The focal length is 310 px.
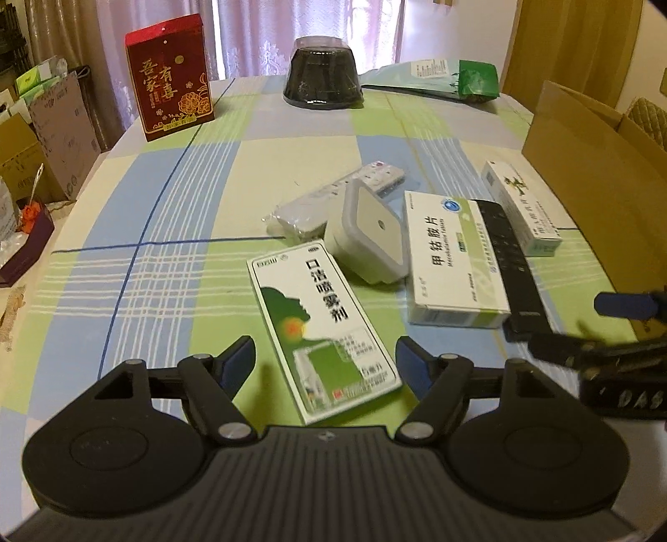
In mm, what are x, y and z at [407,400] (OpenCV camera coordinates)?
(48, 80, 170)

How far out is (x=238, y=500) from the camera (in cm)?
4.0

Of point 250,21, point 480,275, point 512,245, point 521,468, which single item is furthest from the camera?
point 250,21

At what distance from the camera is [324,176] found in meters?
0.31

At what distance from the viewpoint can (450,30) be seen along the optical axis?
2.334 feet

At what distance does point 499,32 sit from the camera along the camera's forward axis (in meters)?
0.50

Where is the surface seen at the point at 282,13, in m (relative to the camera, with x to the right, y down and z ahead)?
(-0.193, -1.081, 0.991)

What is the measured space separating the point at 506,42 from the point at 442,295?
2.308 ft

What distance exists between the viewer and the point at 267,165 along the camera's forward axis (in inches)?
12.58

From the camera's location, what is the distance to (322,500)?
42mm

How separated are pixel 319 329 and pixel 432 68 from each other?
0.55 meters

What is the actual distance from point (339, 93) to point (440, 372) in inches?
16.71

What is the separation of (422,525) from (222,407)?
5.4 centimetres

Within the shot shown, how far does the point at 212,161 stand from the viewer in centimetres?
32.6

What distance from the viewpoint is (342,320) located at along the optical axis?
172 millimetres

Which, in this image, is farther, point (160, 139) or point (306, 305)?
point (160, 139)

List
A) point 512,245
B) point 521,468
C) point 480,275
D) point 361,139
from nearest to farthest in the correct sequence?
point 521,468 → point 480,275 → point 512,245 → point 361,139

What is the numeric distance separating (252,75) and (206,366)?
144.2 centimetres

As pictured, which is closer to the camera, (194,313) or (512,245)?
(194,313)

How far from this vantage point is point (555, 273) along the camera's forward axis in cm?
23.7

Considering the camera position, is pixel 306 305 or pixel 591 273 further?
pixel 591 273

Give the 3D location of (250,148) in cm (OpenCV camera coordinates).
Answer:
(-9.1, -14.1, 34.3)

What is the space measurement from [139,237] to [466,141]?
418 mm
